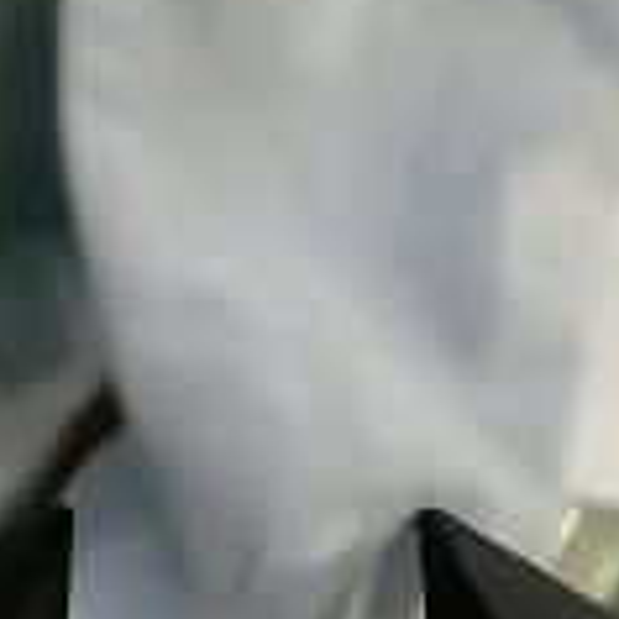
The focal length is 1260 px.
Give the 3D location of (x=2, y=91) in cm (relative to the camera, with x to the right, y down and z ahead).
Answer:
(-3.7, -2.6, 15.0)

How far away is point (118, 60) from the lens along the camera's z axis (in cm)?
16.3

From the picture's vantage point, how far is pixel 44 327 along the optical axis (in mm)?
181

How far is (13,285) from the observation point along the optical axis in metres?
0.171

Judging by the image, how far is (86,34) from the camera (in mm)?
156

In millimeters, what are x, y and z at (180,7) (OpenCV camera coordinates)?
(-17, -40, 167)

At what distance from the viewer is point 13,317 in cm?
17.5

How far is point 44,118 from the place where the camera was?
0.158 metres

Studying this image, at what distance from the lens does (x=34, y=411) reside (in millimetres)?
190

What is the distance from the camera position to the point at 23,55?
149 millimetres

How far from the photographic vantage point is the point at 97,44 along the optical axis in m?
0.158
